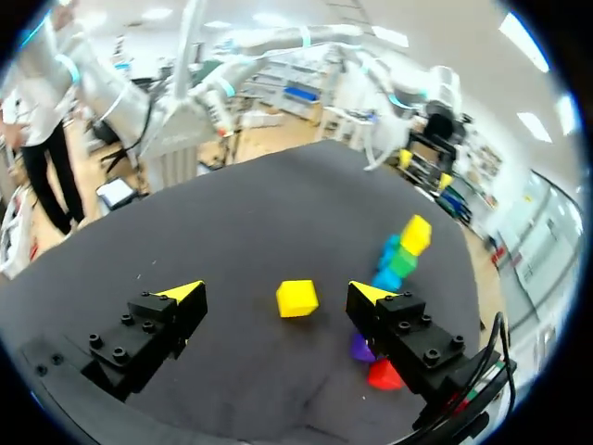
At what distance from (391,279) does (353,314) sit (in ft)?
0.578

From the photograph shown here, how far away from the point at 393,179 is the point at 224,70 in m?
0.727

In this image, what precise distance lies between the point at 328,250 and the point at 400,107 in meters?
0.447

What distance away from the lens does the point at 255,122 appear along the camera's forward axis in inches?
115.09

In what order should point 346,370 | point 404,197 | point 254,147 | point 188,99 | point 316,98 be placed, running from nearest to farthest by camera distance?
point 346,370, point 188,99, point 404,197, point 254,147, point 316,98

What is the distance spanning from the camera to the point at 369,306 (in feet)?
0.249

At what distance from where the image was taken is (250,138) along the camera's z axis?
2557mm

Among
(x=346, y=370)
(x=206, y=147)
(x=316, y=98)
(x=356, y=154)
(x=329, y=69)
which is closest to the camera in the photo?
(x=346, y=370)

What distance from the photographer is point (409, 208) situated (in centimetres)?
47.9

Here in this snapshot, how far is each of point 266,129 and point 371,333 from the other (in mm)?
3329

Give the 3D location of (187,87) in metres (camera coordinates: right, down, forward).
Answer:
(-0.281, -0.376, 0.433)

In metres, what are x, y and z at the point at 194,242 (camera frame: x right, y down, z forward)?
(-0.112, 0.034, 0.227)

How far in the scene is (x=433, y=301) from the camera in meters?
0.247

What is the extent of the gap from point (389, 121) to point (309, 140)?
1878mm

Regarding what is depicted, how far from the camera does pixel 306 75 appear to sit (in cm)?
394.7

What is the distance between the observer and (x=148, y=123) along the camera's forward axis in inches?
15.76

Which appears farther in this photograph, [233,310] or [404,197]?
[404,197]

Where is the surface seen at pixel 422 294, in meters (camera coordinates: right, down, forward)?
(0.241, 0.136, 0.255)

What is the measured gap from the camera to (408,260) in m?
0.219

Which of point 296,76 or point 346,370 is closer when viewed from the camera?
point 346,370

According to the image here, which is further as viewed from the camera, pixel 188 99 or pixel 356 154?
pixel 356 154

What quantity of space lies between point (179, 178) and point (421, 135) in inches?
28.51

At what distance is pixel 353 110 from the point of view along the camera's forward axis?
246.0cm
